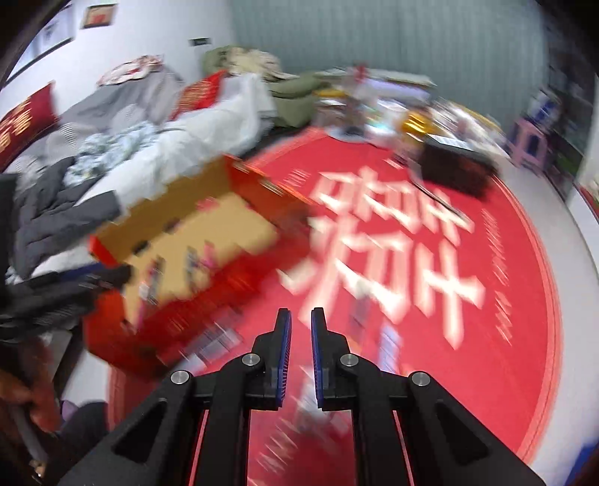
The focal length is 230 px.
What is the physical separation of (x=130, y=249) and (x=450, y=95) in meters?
2.573

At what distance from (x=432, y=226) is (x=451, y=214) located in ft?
0.196

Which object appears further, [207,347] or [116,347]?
[207,347]

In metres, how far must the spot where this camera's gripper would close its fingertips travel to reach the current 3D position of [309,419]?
0.126

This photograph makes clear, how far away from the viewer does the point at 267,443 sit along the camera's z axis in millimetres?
163

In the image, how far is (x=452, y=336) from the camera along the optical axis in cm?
20.7

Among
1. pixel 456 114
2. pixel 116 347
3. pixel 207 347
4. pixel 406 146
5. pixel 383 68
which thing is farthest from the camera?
pixel 383 68

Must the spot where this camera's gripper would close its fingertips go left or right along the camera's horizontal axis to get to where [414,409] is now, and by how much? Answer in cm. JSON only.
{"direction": "right", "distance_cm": 3.3}

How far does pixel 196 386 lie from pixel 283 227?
0.590 feet

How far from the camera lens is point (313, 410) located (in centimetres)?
18.2

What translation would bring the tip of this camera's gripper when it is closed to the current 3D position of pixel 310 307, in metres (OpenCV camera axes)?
(0.008, 0.022, 0.129)

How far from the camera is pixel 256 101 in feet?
4.034

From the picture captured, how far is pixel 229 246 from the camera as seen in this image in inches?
13.18

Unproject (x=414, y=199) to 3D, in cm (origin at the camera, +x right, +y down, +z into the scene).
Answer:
(19.7, -9.8, 36.4)

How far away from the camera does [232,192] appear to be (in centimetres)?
43.1

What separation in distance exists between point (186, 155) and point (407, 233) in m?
1.045

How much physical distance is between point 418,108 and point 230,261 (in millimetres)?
624

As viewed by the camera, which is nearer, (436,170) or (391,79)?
(436,170)

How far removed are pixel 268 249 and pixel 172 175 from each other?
3.107 feet

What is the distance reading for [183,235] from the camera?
36.9 cm

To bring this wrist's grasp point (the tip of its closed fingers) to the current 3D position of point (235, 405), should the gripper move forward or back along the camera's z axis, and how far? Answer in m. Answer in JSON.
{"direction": "back", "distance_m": 0.075}

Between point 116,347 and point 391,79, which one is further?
point 391,79

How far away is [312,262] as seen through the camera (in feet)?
0.981

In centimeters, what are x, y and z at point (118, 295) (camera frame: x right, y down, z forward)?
(-28.8, 6.2, 27.4)

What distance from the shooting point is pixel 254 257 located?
22.5 centimetres

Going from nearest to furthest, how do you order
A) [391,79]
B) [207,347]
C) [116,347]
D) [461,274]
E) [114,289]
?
[114,289] < [116,347] < [207,347] < [461,274] < [391,79]

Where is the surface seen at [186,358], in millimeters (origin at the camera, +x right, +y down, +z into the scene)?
(-131, 117, 220)
